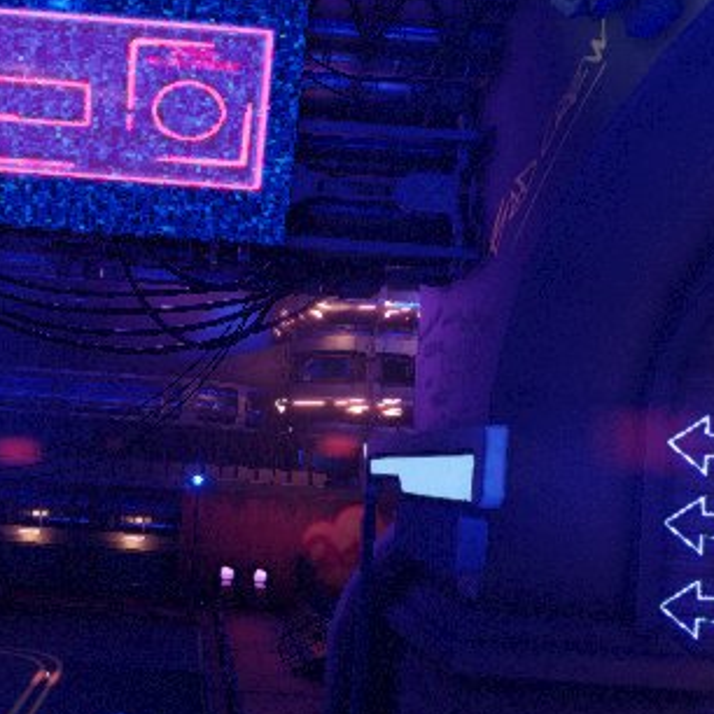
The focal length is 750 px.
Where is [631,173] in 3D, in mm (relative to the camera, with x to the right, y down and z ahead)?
(3639, -2444, 11919)

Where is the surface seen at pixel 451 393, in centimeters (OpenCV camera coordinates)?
(175, 83, 1584)

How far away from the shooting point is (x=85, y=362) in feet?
172

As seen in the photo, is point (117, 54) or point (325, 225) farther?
point (325, 225)

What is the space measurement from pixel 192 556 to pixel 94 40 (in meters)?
25.9

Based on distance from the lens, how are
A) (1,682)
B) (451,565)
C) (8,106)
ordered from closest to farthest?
(451,565) → (8,106) → (1,682)

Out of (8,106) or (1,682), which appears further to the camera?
(1,682)

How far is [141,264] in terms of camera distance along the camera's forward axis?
1547cm

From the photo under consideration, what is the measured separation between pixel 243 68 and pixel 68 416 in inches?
1011

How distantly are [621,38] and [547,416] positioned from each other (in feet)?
19.2

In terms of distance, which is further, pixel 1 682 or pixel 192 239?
pixel 1 682

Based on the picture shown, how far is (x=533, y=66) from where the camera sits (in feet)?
45.4

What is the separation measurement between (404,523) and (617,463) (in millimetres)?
5229

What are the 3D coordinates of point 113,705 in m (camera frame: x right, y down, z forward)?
(-6.64, 9.61, 18.65)

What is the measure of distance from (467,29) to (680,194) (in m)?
4.93

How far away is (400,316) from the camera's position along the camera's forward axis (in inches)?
1489

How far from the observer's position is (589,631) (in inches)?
527

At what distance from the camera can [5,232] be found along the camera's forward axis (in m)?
13.9

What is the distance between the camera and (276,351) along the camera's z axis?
4060 centimetres

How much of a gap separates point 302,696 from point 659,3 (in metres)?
18.6

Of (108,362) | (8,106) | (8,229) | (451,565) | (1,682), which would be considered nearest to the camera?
(451,565)

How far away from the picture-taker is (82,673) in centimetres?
2121

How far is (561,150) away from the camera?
40.8 ft
